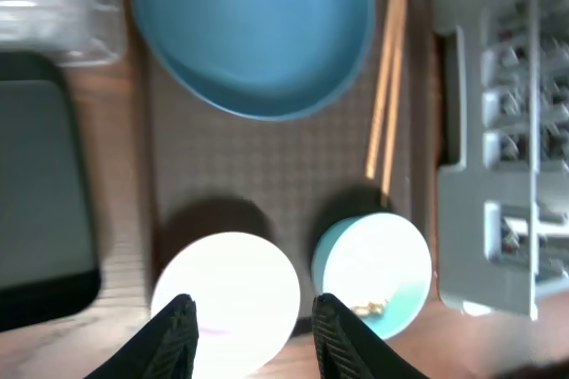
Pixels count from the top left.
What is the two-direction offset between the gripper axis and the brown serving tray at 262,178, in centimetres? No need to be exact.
1 centimetre to the right; 6 centimetres down.
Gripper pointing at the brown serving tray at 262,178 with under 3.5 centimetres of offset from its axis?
No.
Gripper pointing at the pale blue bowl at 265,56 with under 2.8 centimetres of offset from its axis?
No.
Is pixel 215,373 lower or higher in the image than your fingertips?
In the image, pixel 215,373 appears lower than the fingertips.
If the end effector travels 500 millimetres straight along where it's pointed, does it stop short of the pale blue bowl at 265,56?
No.
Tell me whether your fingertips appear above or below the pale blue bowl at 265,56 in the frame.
The fingertips appear below the pale blue bowl at 265,56 in the frame.
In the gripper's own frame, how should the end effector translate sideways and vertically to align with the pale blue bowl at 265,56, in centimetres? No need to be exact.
It's 1 centimetre right and 4 centimetres up.
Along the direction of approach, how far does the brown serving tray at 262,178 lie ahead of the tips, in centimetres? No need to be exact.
Roughly 23 centimetres.
